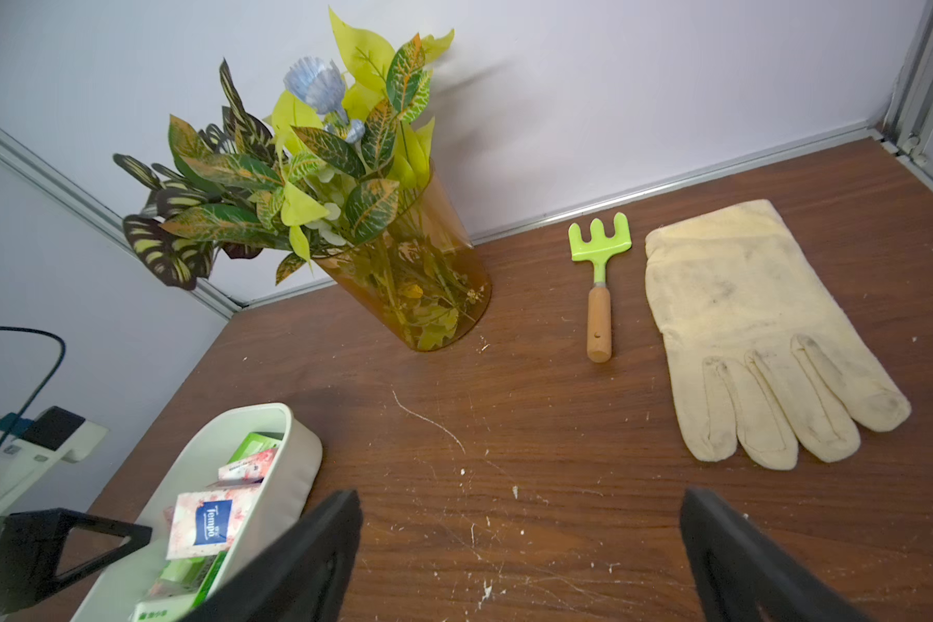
<question>To push the glove off the farther of the photo's left and right edges, which side of it do I poke, left or right?</question>
<answer>Right.</answer>
<question>With the camera's rightward direction counted as positive, is the sideways correction the gripper needs to line up with the glove positive or negative?</question>
<answer>Positive.</answer>
<question>A stop to keep the rake from being dragged toward the gripper should go on which side of the rake, right or left, in the camera's view?</question>
<answer>Left.</answer>
<question>Facing the camera, which way do I nudge the rake so it gets nearer the vase, my right or left?</question>
<answer>Right.</answer>
<question>Splitting the image down the middle, would the left piece hold more or less of the box @ [299, 458] than the right piece?</question>
<answer>More.</answer>
